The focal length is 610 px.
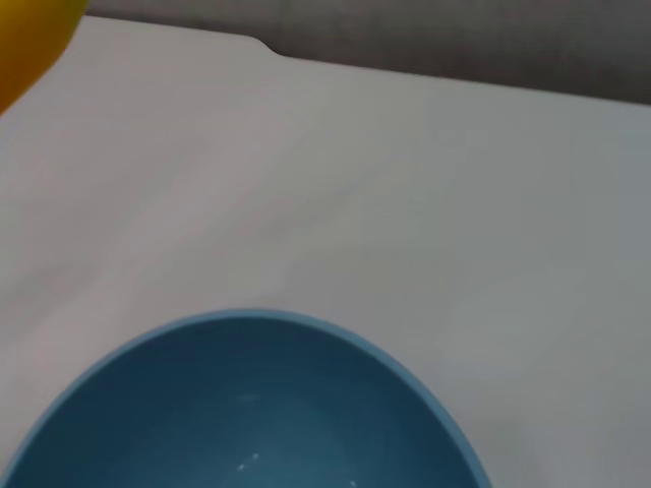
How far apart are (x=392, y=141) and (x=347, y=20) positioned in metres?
0.15

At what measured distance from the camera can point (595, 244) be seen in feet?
1.15

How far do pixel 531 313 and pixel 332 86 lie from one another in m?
0.26

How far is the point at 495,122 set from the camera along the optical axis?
0.43 metres

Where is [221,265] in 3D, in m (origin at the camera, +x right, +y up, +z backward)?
(-0.067, -0.012, -0.374)

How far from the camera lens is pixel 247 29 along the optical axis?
0.58 metres

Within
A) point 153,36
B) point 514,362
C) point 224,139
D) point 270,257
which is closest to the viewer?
point 514,362

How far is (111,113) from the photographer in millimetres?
503

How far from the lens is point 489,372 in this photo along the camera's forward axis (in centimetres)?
30.5

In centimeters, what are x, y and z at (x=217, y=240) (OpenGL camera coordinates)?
(-7.3, 0.3, -38.9)

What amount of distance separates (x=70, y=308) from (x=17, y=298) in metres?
0.04

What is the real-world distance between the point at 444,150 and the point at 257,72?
19.0cm

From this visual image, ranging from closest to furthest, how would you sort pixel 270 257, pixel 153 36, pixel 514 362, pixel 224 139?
1. pixel 514 362
2. pixel 270 257
3. pixel 224 139
4. pixel 153 36

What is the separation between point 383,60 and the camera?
545 mm

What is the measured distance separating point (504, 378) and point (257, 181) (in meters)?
0.21

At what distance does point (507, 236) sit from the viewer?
1.188ft

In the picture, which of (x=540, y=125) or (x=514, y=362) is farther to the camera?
(x=540, y=125)

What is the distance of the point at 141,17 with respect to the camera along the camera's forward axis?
61.8 centimetres

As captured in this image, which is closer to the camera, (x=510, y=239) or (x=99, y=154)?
(x=510, y=239)

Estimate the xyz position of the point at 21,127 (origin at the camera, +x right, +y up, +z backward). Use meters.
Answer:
(-0.248, 0.094, -0.497)

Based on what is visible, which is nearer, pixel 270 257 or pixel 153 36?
pixel 270 257

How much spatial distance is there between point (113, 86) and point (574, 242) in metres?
0.40

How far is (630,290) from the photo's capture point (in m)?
0.33
